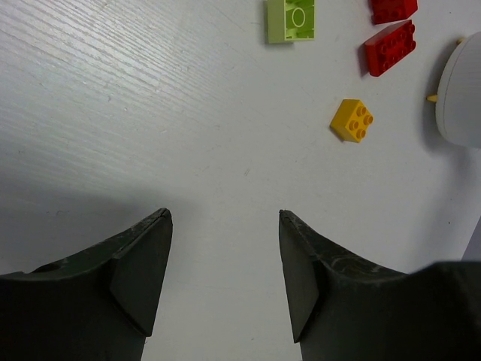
The yellow-green lego at 291,18 won't move. To reach it, does the yellow-orange lego at 351,122 go up or down in the image?
A) down
B) up
Answer:
B
Straight-line distance from the fingertips of the gripper to the small red lego at 391,44: at most 60 centimeters?
A) No
B) Yes
Answer:
B
Horizontally in the photo, is the path from the yellow-green lego at 291,18 to the small red lego at 391,44 to the right or to the left?
A) right
B) left
Answer:
A
